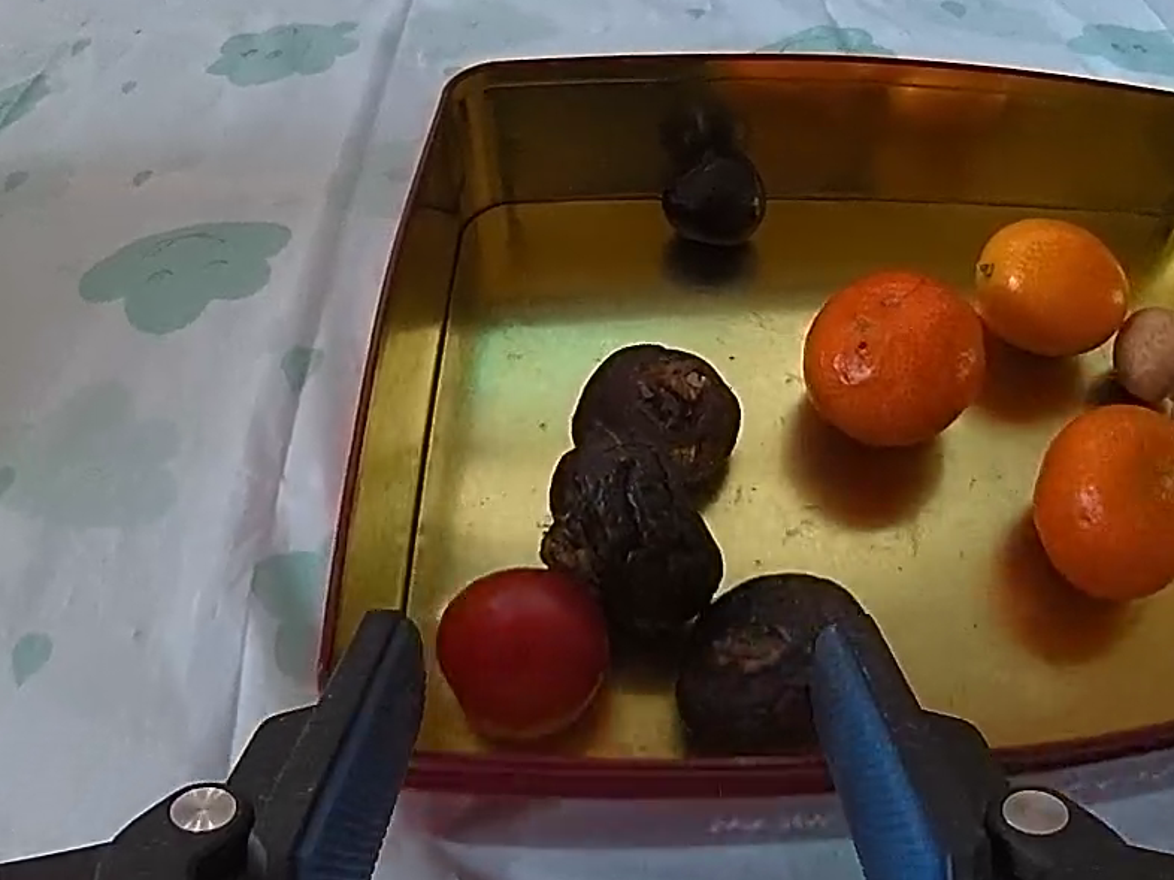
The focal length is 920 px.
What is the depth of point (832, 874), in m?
0.149
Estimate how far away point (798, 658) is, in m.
0.152
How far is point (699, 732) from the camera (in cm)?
15.8
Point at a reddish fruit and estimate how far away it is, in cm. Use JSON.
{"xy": [522, 637], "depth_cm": 15.4}
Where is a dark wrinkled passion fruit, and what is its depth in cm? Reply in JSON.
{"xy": [647, 395], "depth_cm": 19.2}
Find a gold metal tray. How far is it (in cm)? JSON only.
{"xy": [530, 253], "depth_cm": 25.1}
